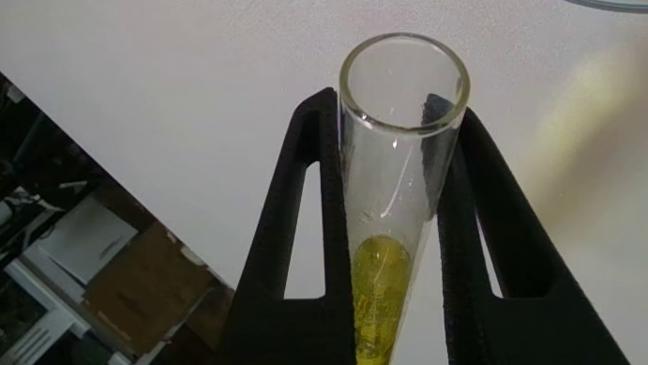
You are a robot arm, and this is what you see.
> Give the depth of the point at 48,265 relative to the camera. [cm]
Roughly 254.6 cm.
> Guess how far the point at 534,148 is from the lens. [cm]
Roughly 21.3 cm.
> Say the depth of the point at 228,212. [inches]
Roughly 15.4 in.
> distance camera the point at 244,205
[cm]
Roughly 37.3 cm.
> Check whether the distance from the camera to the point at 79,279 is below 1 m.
No.
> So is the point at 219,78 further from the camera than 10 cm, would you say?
Yes.
